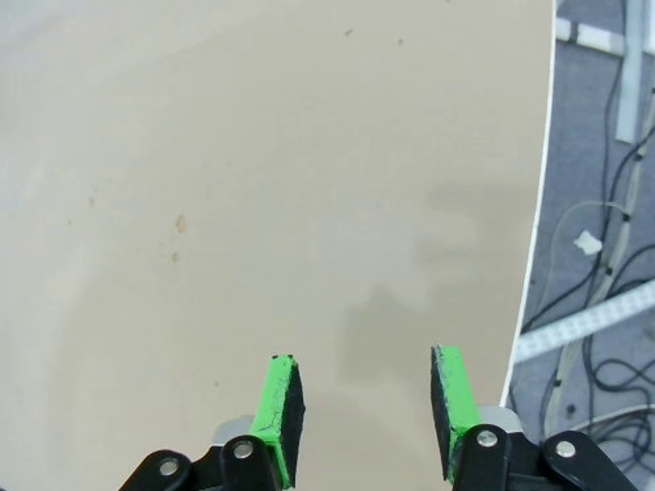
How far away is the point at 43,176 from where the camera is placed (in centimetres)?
32.7

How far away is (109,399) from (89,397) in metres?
0.020

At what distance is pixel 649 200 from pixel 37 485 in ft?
4.411

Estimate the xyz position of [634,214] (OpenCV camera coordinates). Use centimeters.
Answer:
(78.2, -8.9, 104.3)

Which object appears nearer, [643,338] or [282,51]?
[282,51]

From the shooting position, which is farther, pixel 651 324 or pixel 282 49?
pixel 651 324

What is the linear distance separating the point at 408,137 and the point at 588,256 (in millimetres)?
998

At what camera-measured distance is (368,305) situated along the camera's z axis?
0.290m

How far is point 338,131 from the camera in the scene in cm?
28.7

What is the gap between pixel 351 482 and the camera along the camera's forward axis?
29.9cm

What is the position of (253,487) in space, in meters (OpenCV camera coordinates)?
(-0.016, 0.050, 0.089)

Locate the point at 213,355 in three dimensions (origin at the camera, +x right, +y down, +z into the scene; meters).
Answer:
(-0.078, 0.073, 0.309)

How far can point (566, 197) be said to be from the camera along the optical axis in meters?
1.076

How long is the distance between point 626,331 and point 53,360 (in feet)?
4.067

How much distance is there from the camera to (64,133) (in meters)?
0.322

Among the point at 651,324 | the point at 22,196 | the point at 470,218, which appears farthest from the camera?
the point at 651,324

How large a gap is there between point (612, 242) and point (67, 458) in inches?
47.32

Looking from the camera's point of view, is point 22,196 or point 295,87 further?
point 22,196

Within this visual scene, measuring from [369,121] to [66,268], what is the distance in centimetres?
24.6

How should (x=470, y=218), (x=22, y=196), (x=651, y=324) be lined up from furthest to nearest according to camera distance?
(x=651, y=324), (x=22, y=196), (x=470, y=218)

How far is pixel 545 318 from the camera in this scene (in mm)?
1097

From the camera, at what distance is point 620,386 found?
1.062 m

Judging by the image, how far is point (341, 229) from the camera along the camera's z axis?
0.952 ft
